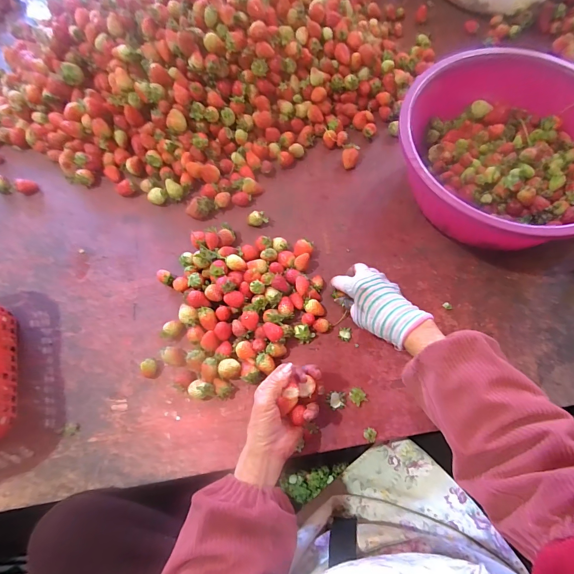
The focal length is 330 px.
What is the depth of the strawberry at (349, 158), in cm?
57.8
